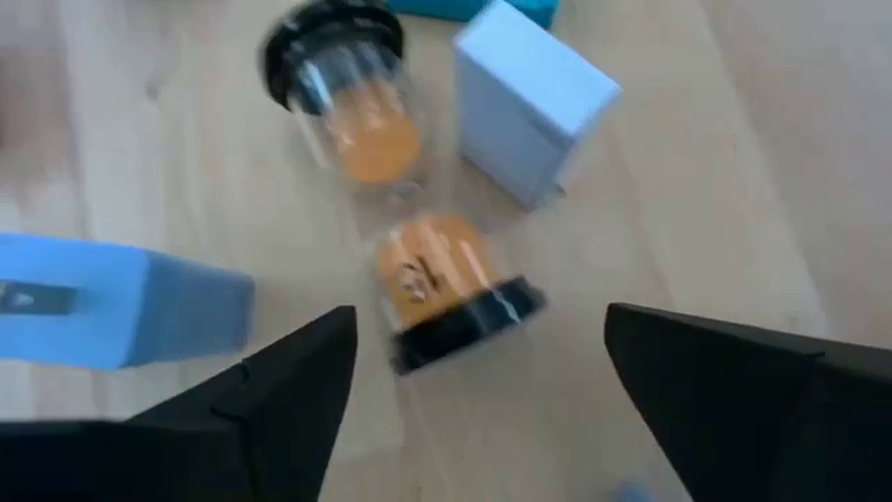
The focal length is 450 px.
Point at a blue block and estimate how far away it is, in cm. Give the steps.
Position in the image: (162, 306)
Edges: (115, 367), (129, 247)
Span in the image = √((129 - 115)² + (367 - 247)²) = 121 px
Real span ≈ 2.6 cm
Depth = focal length × real span / span in the image = 450 × 2.6 / 121 = 9.7 cm
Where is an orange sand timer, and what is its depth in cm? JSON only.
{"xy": [336, 77], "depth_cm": 12.7}
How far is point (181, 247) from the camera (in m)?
0.158
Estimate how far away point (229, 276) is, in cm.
14.0
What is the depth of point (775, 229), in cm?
15.1
